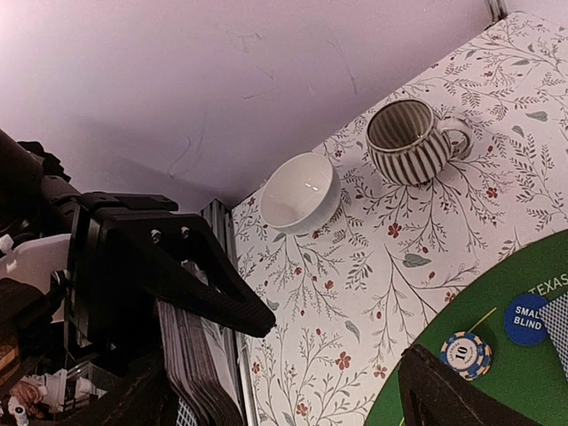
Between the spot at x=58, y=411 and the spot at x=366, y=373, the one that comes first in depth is the spot at x=366, y=373.
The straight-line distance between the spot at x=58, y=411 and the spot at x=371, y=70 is 128.4 centimetres.
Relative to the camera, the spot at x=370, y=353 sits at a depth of 28.6 centimetres.
